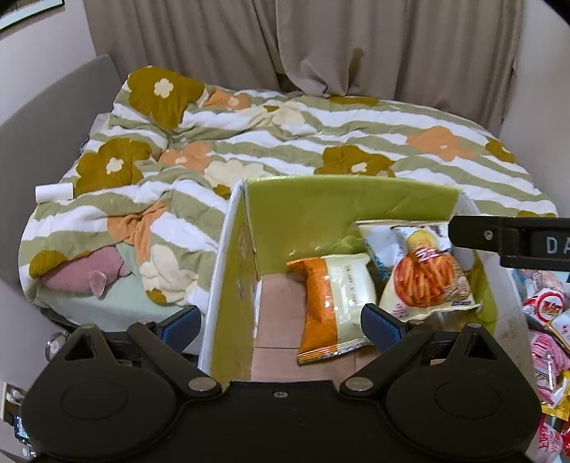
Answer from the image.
Prompt: How far from the camera would you say the spot at pixel <479, 101> is?
A: 0.486m B: 0.963m
Response: B

Prompt: Now find how far the spot at pixel <122, 135> is from the spot at pixel <389, 319>.
A: 4.241m B: 1.637m C: 1.017m D: 2.635m
Response: C

Prompt: Of the two, the spot at pixel <389, 319> and the spot at pixel <118, 246>, which one is farther back?
A: the spot at pixel <118, 246> B: the spot at pixel <389, 319>
Response: A

Prompt: Camera-to-spot at pixel <308, 158> range?
A: 0.226m B: 0.417m C: 0.771m
Response: C

